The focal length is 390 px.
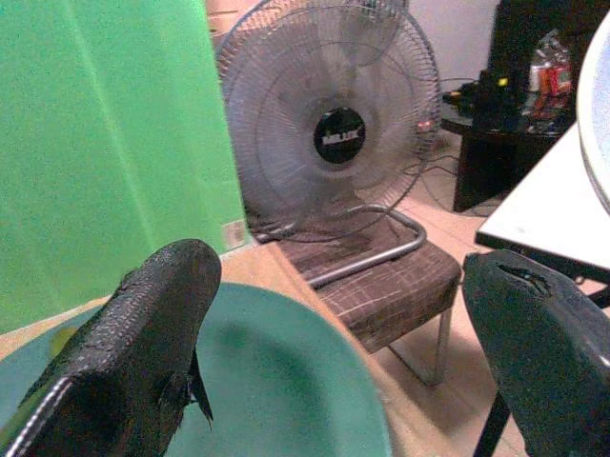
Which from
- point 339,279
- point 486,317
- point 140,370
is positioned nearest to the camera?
point 140,370

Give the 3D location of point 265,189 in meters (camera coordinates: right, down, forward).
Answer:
(-0.073, -0.067, 0.650)

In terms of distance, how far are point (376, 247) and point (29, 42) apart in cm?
67.8

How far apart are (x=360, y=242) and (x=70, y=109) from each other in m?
0.644

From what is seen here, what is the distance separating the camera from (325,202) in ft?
2.391

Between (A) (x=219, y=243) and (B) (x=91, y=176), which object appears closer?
(B) (x=91, y=176)

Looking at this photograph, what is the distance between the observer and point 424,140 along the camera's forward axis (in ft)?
2.361

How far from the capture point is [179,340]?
7.6 centimetres

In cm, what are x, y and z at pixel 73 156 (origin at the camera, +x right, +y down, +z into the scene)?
(-14.7, -4.6, 23.9)

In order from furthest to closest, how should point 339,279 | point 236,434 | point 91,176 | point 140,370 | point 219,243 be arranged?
1. point 339,279
2. point 219,243
3. point 91,176
4. point 236,434
5. point 140,370

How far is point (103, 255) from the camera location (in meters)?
0.271

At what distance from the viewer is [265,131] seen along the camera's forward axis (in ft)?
1.903

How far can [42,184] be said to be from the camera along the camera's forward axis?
23.6 cm

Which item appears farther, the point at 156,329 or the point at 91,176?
the point at 91,176

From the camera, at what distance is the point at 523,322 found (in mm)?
75

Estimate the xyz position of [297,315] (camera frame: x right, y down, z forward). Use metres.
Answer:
(-0.006, 0.047, 0.209)

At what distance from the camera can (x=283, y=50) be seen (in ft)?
1.800

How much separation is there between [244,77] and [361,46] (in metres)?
0.196

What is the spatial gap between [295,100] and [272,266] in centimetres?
34.7

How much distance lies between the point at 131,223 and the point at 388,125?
49.8cm

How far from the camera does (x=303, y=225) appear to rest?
80.5 cm

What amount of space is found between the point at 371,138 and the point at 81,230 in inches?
19.06
